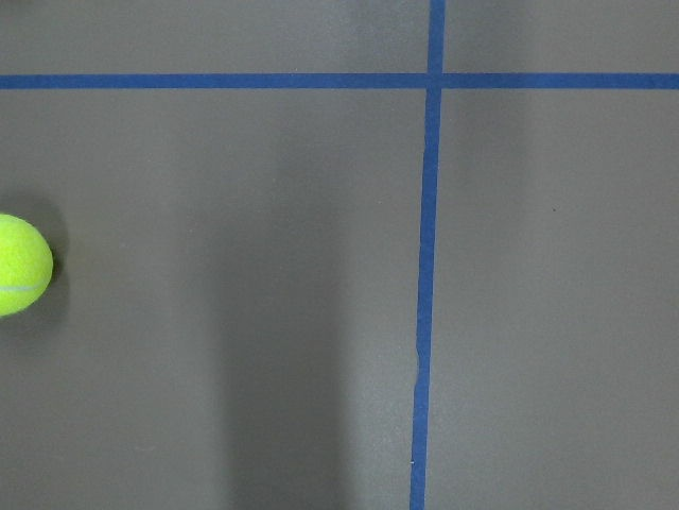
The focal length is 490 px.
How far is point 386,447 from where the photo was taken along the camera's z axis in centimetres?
34.5

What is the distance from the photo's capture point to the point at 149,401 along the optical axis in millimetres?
359

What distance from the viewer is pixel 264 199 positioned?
0.344m

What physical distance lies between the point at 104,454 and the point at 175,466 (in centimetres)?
5.5

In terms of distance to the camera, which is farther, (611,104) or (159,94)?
(159,94)

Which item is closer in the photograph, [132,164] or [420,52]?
[420,52]

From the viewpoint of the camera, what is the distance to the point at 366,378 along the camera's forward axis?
34.4cm

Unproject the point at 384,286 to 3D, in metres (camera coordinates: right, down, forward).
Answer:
(0.031, 0.023, 0.339)

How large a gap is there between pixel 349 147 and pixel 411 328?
132 millimetres

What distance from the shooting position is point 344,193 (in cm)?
33.8

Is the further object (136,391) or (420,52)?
(136,391)

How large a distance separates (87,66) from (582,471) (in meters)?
0.448

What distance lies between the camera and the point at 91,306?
35.9cm

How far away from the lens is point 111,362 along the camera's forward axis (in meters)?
0.360

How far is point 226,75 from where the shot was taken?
342mm

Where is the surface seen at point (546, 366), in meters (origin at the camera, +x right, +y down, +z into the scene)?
(0.141, 0.076, 0.332)

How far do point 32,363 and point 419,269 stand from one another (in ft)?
0.969

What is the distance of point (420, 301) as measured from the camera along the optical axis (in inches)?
13.29

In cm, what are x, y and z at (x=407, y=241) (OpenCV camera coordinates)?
(4.7, -0.8, 33.6)

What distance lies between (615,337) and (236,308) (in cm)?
26.0

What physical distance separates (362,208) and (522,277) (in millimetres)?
118
